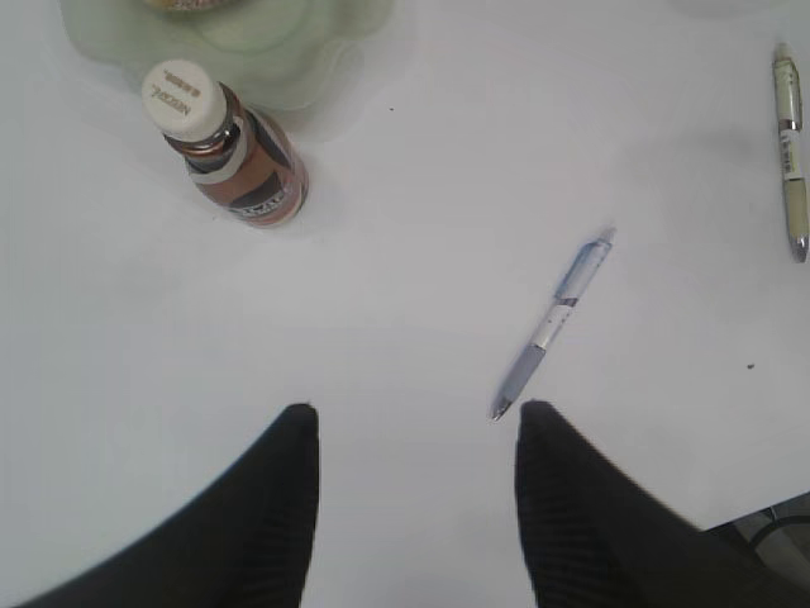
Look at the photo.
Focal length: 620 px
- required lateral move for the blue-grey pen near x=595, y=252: Right.
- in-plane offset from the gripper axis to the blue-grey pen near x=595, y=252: 12.0 centimetres to the right / 5.6 centimetres down.
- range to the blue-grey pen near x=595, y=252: 41.1 centimetres.
